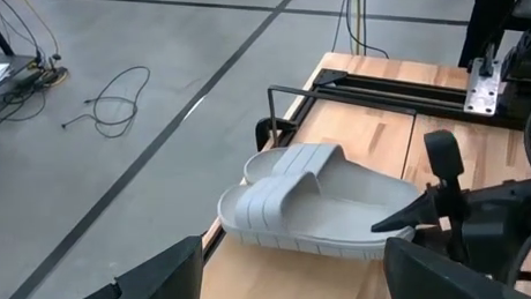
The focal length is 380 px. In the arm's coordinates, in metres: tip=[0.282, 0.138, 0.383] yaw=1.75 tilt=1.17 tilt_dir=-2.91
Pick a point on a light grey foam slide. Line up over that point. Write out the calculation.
Light grey foam slide: pixel (292, 212)
Where the gripper would land: below the image
Offset right in the image ≈ -0.005 m
Offset up in the image ≈ 0.246 m
Image right, in the arm's axes = (cos(yaw), sin(yaw)) = (cos(1.75), sin(1.75)) = (-0.178, 0.984)
Image up, in the arm's axes = (-sin(yaw), cos(yaw)) = (-0.984, -0.178)
Move = offset right · image right + offset up · image up = -0.005 · (-0.178, 0.984) + 0.246 · (-0.984, -0.178) = (-0.241, -0.049) m
Goal = tip + move = (0.282, 0.138) + (-0.241, -0.049) = (0.041, 0.089) m
Length of the move = √((-0.241)² + (-0.049)²) = 0.246 m
Lined up to begin with (within 0.02 m)? 0.246 ≥ 0.02, so no
